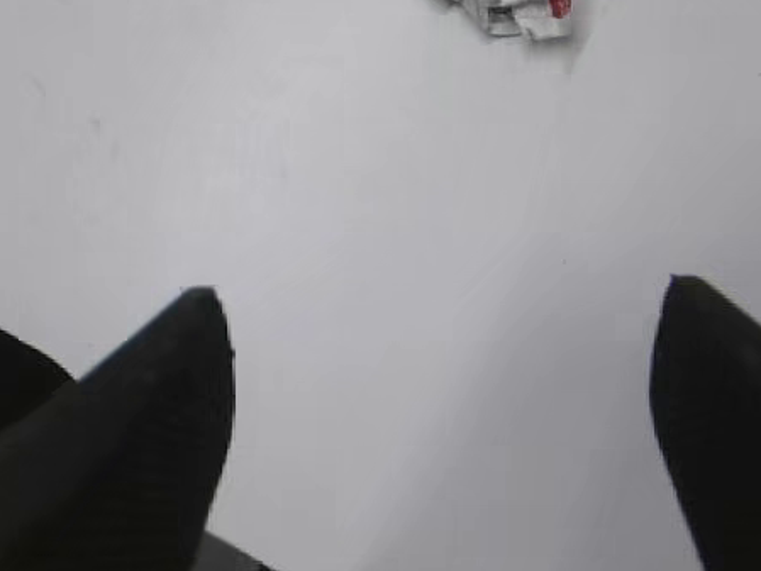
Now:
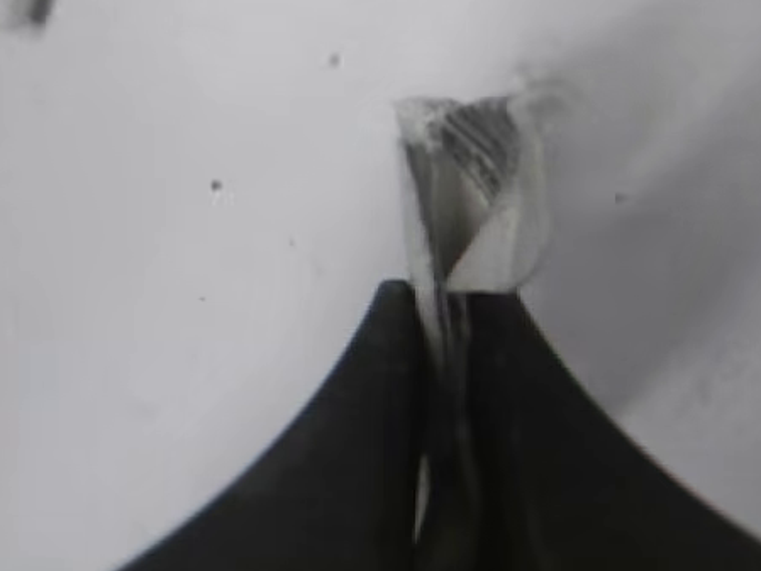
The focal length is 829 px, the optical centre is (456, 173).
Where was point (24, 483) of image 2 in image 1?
[197, 148]
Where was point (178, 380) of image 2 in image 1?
[301, 44]
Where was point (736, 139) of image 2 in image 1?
out of view
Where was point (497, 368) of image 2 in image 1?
on the gripper
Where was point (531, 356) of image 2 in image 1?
on the gripper
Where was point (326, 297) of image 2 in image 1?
out of view
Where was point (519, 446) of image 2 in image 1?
on the gripper
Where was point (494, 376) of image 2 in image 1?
on the gripper
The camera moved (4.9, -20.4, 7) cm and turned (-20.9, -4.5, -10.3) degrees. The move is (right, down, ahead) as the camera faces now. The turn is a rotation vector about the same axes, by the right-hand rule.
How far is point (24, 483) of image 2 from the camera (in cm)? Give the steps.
Same point in image 1: (197, 148)
Lens distortion: small
With the camera's turn undone = (197, 148) rotated by (20.9, 4.5, 10.3) degrees = (285, -212)
Shift in y = -212 - 483 = -695 px
Pixels from centre = -212 - 173 = -385 px
Depth = (focal length × move down - pixels from centre × move ahead) / shift = (829 × (-20.4) - (-385) × 7) / (-695) = (-16911.6 - (-2695)) / (-695) = -14216.6 / (-695) = 20.5 cm
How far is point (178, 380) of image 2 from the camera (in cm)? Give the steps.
Same point in image 1: (301, 44)
Lens distortion: small
With the camera's turn undone = (301, 44) rotated by (20.9, 4.5, 10.3) degrees = (409, -320)
Shift in y = -320 - 380 = -700 px
Pixels from centre = -320 - 173 = -493 px
Depth = (focal length × move down - pixels from centre × move ahead) / shift = (829 × (-20.4) - (-493) × 7) / (-700) = (-16911.6 - (-3451)) / (-700) = -13460.6 / (-700) = 19.2 cm
